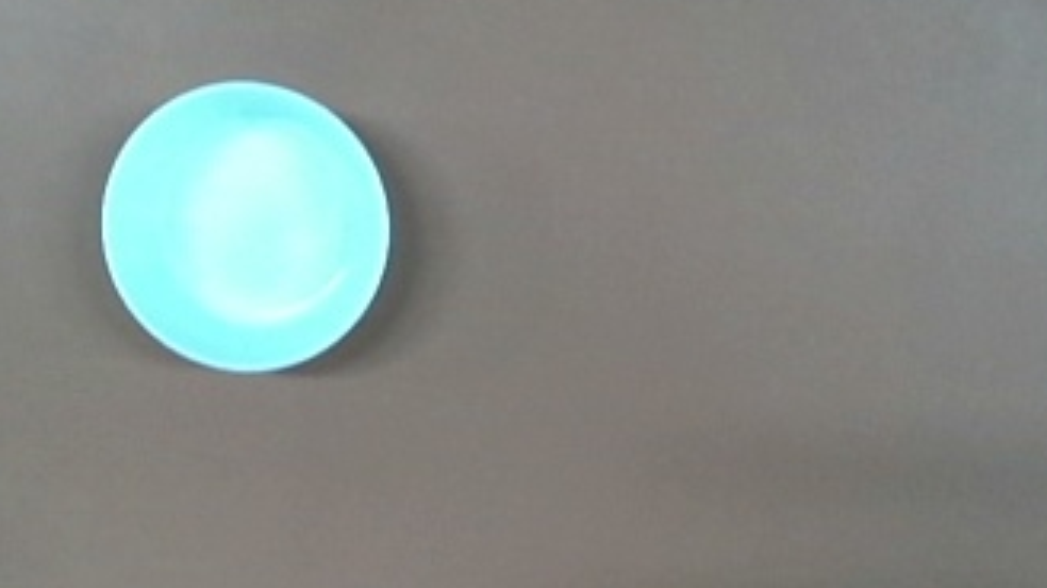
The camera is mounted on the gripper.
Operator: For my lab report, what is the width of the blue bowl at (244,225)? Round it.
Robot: 12 cm
